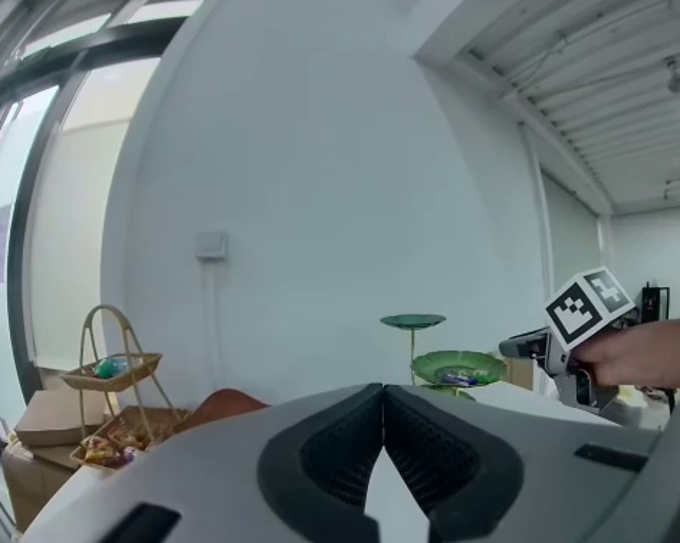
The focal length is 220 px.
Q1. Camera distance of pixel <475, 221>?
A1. Estimated at 95.1 centimetres.

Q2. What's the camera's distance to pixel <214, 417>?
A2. About 46.6 centimetres.

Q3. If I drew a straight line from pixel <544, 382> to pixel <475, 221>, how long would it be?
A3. 148.9 centimetres or so.

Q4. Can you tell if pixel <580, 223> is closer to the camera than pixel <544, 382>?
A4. nope

